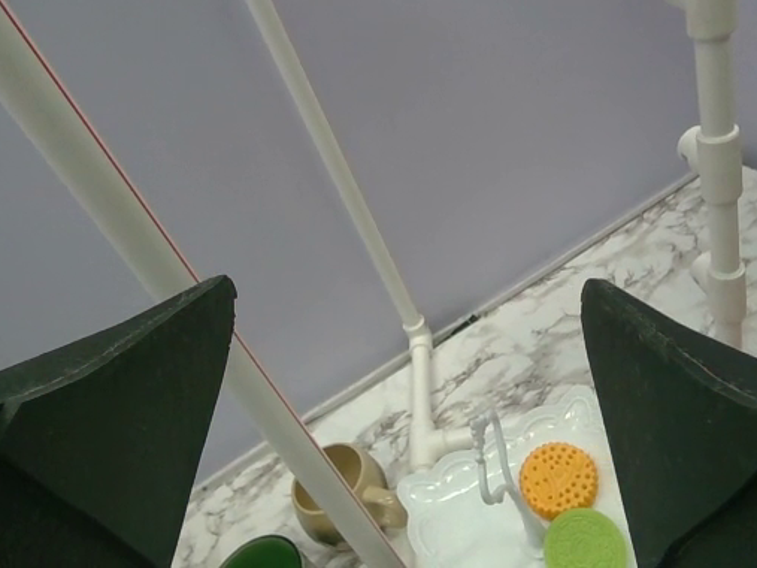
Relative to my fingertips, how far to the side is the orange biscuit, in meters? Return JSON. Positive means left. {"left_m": -0.084}
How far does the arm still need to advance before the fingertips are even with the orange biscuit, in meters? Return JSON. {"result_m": 0.027}
